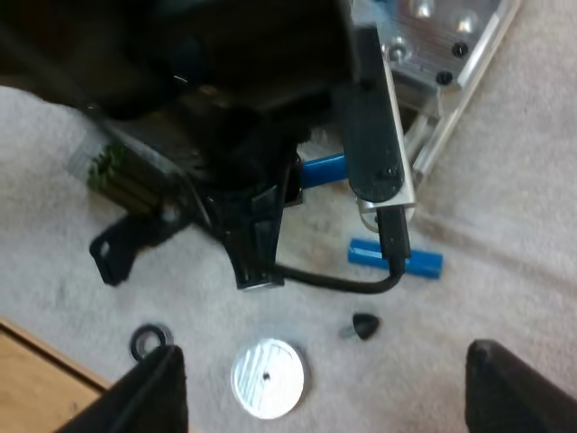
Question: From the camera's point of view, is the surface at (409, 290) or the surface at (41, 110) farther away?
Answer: The surface at (41, 110)

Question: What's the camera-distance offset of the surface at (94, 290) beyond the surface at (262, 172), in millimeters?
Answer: 163mm

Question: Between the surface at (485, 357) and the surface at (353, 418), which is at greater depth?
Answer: The surface at (353, 418)

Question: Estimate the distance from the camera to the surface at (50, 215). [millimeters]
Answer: 464mm

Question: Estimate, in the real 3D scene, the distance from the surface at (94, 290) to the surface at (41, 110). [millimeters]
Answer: 176mm

